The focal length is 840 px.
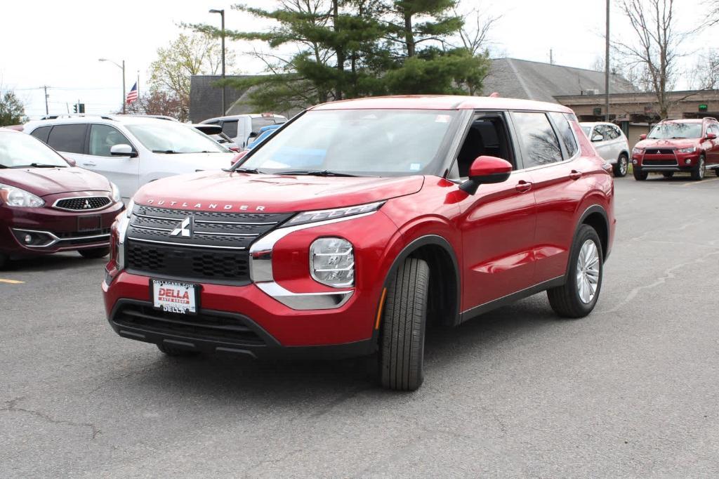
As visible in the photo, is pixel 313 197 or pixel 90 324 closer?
pixel 313 197

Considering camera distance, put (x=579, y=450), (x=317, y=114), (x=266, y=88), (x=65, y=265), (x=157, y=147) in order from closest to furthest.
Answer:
(x=579, y=450) → (x=317, y=114) → (x=65, y=265) → (x=157, y=147) → (x=266, y=88)

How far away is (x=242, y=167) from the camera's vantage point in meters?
5.78

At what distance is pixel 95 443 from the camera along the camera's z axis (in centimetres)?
402

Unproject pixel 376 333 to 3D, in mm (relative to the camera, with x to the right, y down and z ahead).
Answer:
(88, 502, 4484)

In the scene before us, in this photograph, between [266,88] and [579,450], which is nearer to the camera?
[579,450]

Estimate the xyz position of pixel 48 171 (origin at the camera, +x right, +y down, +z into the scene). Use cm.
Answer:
(-374, -82, 1008)

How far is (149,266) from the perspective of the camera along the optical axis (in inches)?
180

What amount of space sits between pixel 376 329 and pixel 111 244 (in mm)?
1684

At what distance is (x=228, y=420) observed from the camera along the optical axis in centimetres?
432

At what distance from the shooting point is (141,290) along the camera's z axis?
4.55 metres

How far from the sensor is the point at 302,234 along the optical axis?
429 centimetres

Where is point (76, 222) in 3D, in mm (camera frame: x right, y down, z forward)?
(-3201, -186, 9453)

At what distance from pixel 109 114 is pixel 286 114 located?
36.6m

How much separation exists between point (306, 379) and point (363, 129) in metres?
1.72

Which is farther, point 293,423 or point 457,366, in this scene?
point 457,366

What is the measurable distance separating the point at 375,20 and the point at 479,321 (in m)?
31.0

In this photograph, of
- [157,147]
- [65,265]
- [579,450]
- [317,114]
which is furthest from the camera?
[157,147]

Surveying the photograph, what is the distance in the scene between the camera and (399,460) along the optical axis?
3814 mm

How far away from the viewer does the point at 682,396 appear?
479 centimetres

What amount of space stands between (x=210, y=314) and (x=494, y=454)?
1600 mm

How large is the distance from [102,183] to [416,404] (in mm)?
6656

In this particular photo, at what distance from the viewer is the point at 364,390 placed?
15.8 ft
